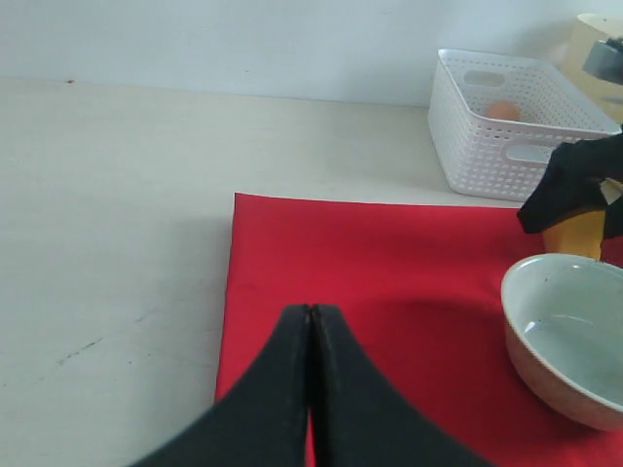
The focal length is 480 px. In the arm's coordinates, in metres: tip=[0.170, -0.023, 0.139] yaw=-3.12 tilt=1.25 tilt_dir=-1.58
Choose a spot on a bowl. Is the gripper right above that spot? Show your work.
Bowl: pixel (569, 336)
Going straight down, the gripper lands: below the image
Offset right in the image ≈ 0.190 m
Offset up in the image ≈ 0.128 m
Image right, in the arm's axes = (cos(yaw), sin(yaw)) = (cos(-3.12), sin(-3.12)) = (-1.000, -0.022)
Image up, in the arm's axes = (-sin(yaw), cos(yaw)) = (0.022, -1.000)
Move = offset right · image right + offset up · image up = 0.190 · (-1.000, -0.022) + 0.128 · (0.022, -1.000) = (-0.187, -0.132) m
New position = tip + move = (0.170, -0.023) + (-0.187, -0.132) = (-0.017, -0.155) m
Distance to move = √((-0.187)² + (-0.132)²) = 0.229 m
Lined up (within 0.02 m)? 0.229 ≥ 0.02, so no
